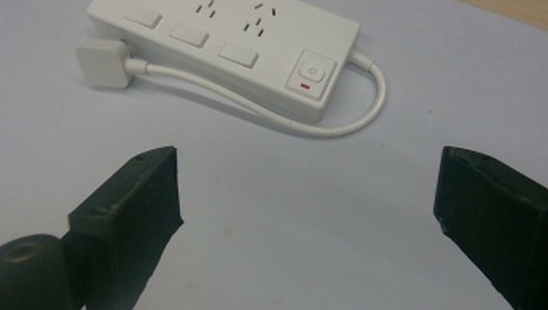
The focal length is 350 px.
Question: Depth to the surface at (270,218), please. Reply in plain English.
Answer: The camera is separated from the surface at (270,218) by 25.0 cm.

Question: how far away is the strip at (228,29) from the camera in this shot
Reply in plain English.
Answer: From the lens, the strip at (228,29) is about 27.3 cm away.

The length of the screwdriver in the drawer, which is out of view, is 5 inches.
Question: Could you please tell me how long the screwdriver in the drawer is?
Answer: The screwdriver in the drawer is 5 inches long.

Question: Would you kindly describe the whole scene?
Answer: A white power strip with sockets and switches rests on a plain, pale surface, its cord curving around to a white plug on the left. Two dark gripper fingers reach in from the lower left and right, with open space between them. A bit of tan shows in the upper right corner.

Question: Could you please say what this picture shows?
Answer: A white power strip with its cord and plug lies on a pale surface, with two dark gripper fingers in the foreground.

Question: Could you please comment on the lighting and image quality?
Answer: The lighting is soft and somewhat dim, and the image looks slightly grainy.

